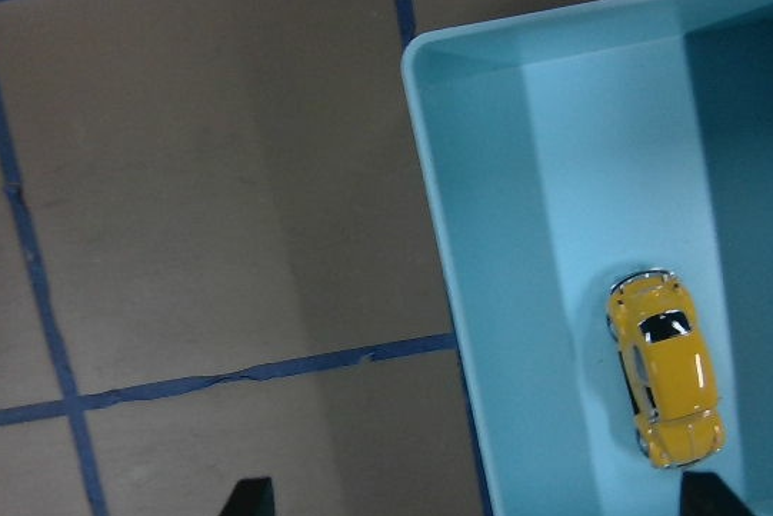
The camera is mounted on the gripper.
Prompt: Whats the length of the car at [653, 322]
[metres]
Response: 0.111 m

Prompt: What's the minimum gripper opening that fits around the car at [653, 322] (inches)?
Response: 1.9 in

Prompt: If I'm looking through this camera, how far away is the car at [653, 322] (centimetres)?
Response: 36.7 cm

